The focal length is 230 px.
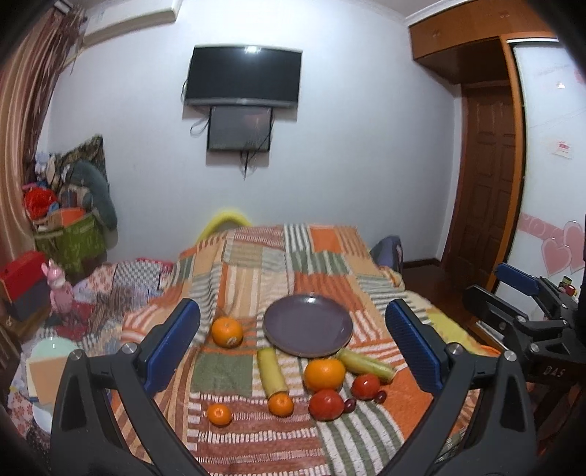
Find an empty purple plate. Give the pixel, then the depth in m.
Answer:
(308, 326), 0.461 m

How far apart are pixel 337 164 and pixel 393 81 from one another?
94.3 centimetres

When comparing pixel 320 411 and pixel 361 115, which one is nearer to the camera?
pixel 320 411

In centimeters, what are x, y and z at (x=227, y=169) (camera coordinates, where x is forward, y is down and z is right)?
(138.1, -43.8, -43.0)

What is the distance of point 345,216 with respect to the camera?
170.1cm

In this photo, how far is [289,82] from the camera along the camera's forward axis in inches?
47.83

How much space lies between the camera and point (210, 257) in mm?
669

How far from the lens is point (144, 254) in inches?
55.16

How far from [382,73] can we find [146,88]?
179.3 cm

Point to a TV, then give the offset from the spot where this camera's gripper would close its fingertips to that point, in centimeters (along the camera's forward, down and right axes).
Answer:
(244,75), offset (100.0, -104.9, -31.2)

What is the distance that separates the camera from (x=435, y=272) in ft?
6.597

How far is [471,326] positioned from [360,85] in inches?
74.86

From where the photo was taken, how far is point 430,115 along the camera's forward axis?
5.238 ft

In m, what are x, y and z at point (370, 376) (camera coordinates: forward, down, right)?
(0.295, 0.226, 0.123)

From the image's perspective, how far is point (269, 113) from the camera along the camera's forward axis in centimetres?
125.2

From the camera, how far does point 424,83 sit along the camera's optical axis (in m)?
1.474

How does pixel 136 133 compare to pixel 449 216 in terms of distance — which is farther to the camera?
pixel 449 216

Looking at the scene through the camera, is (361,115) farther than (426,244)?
No

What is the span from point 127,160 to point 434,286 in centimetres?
271.9

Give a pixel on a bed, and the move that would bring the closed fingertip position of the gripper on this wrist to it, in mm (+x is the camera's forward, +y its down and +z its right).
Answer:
(256,256), offset (563, 29, -114)
